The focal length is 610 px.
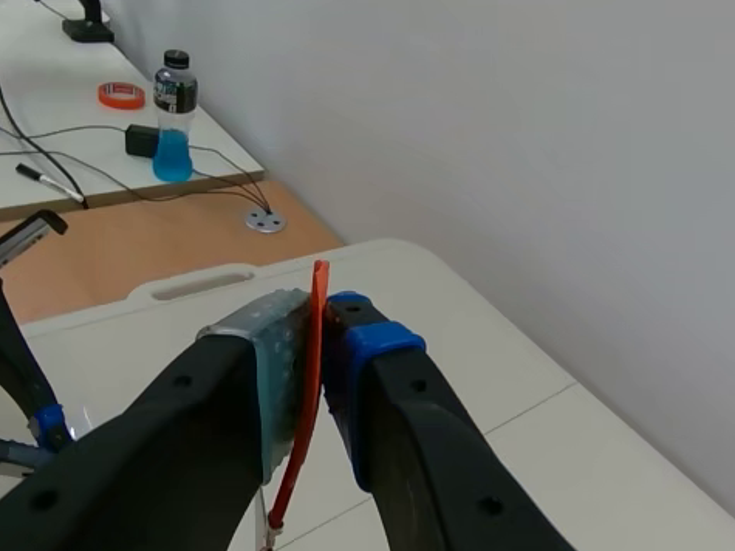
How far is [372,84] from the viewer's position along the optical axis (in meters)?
0.91

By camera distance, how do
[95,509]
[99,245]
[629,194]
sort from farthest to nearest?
1. [99,245]
2. [629,194]
3. [95,509]

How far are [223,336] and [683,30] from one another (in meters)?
0.62

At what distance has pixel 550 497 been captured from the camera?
1.616 feet

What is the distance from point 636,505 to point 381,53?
672mm

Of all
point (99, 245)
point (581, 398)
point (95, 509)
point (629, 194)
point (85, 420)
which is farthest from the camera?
point (99, 245)

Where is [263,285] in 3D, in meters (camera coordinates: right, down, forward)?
(-0.103, 0.010, 0.606)

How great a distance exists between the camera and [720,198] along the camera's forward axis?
57.9 centimetres

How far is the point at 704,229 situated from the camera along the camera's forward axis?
597mm

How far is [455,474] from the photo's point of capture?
0.227ft

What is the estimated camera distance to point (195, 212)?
1046 mm

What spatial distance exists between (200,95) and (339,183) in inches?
19.53

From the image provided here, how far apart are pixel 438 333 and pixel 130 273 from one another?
0.51 meters

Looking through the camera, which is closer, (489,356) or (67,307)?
(489,356)

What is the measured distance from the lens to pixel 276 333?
0.11m

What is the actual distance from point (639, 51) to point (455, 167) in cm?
28.2

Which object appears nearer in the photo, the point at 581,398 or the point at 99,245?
the point at 581,398

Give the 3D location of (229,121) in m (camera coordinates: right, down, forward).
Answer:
(-0.283, -0.316, 1.264)

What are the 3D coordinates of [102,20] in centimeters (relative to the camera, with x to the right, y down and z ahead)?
(-65.7, -63.2, 152.8)

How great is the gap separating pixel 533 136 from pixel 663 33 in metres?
0.18

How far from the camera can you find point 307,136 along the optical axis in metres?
1.07

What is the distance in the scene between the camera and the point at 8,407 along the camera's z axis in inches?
17.28

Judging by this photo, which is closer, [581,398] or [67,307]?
[581,398]
